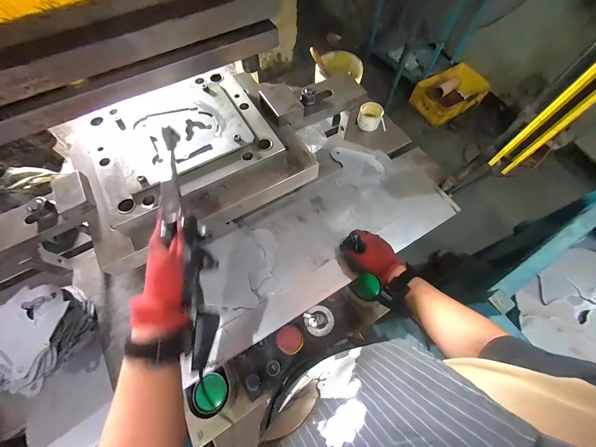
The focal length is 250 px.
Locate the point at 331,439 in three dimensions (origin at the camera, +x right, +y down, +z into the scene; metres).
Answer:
(0.030, 0.193, 0.226)

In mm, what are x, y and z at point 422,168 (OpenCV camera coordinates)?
(349, -155, 705)

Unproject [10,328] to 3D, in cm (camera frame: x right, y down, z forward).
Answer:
(-48.1, 17.5, 42.3)

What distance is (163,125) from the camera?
49.9 centimetres

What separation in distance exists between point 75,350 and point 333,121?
835mm

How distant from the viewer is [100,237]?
46.3 centimetres

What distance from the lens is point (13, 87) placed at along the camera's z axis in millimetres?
221

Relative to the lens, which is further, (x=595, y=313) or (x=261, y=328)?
(x=595, y=313)

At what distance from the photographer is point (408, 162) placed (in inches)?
28.25

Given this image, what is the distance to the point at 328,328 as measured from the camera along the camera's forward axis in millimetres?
598

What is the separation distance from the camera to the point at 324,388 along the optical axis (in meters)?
0.282

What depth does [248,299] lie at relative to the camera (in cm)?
54.6

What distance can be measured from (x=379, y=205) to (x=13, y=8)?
64.3 centimetres

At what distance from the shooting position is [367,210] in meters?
0.650

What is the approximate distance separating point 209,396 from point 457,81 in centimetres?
284.9

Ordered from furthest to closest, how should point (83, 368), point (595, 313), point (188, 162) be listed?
point (595, 313) → point (83, 368) → point (188, 162)

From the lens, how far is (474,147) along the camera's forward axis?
1.976m

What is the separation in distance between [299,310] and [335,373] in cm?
26.0

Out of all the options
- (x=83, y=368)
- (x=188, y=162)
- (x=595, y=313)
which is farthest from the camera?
(x=595, y=313)

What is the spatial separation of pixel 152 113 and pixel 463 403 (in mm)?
639

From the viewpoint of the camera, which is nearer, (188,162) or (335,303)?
(188,162)

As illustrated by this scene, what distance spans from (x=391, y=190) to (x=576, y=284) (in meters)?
0.571

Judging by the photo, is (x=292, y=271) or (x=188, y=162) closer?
(x=188, y=162)
